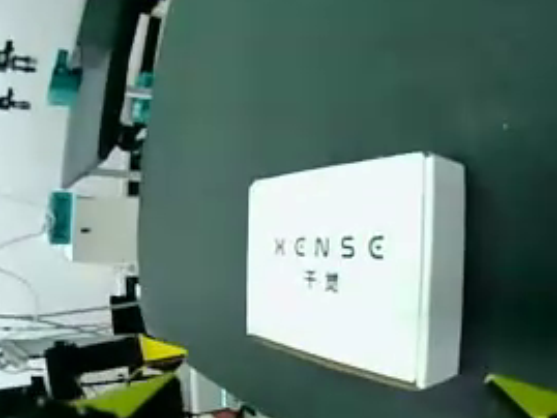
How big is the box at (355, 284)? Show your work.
Actual size ≈ 14.7 cm
Edges: (355, 164), (355, 371)
Size in the image = 371 − 164 = 207 px
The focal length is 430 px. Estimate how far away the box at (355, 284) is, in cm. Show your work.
Depth = focal length × actual size ÷ size in the image = 430 × 14.7 ÷ 207 = 30.5 cm
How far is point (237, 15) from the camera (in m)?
0.547
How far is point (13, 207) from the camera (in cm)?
247.1
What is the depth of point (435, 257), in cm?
25.8
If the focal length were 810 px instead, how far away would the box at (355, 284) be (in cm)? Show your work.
Depth = focal length × actual size ÷ size in the image = 810 × 14.7 ÷ 207 = 57.5 cm
